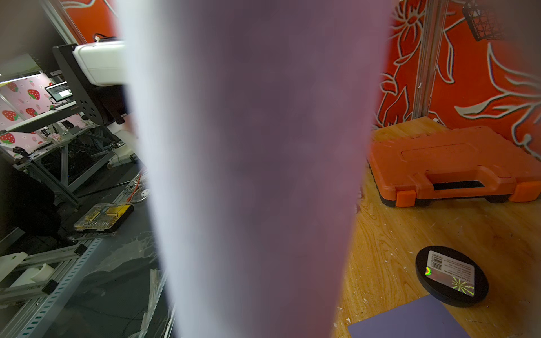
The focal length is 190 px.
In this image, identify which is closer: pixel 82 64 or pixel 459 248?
pixel 82 64

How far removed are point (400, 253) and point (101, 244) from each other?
0.86 m

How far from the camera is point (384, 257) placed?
1.186ft

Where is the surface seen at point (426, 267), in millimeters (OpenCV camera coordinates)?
(267, 158, 312)

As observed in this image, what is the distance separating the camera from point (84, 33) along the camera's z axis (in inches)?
22.50

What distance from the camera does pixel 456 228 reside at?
363 millimetres

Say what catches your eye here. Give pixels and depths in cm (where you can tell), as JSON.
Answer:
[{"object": "blurred lilac band", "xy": [257, 175]}, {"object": "orange case", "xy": [450, 167], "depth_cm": 40.5}, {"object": "black disc", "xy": [450, 276], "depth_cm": 29.5}]

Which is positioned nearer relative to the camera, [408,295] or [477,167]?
[408,295]

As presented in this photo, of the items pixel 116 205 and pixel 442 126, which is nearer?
pixel 442 126

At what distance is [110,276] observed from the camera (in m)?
0.52

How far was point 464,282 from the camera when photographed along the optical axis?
28.5cm

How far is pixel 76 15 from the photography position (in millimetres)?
551

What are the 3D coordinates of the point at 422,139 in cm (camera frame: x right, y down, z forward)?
(41.3, -6.2, 49.5)

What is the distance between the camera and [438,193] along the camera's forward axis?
38.9 cm

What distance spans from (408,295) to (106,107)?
1.919 feet

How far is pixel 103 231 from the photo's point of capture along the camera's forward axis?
2.173 feet

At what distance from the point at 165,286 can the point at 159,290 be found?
1.5cm

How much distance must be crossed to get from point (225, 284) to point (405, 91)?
869mm
